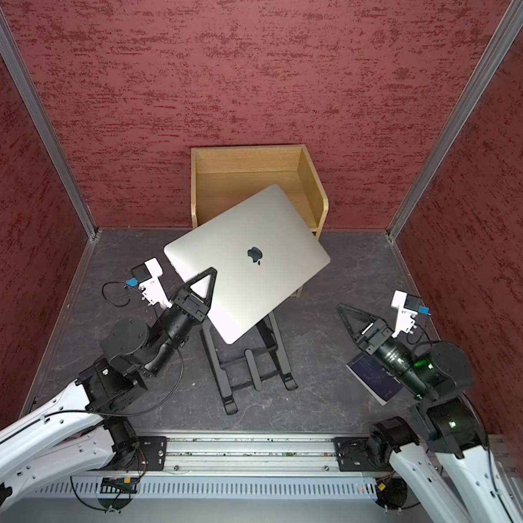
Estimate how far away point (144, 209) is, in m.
1.197
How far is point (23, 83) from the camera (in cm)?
82.8
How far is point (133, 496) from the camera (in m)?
0.705
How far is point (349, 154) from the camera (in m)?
1.016
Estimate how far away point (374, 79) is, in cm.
83.9
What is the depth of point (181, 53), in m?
0.791
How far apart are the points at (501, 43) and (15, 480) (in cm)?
133.5
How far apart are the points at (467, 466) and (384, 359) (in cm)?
17.9
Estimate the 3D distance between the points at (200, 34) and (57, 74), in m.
0.396
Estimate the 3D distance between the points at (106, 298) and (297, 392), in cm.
57.8
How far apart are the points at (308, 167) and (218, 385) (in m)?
0.623
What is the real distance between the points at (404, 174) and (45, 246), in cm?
119.3
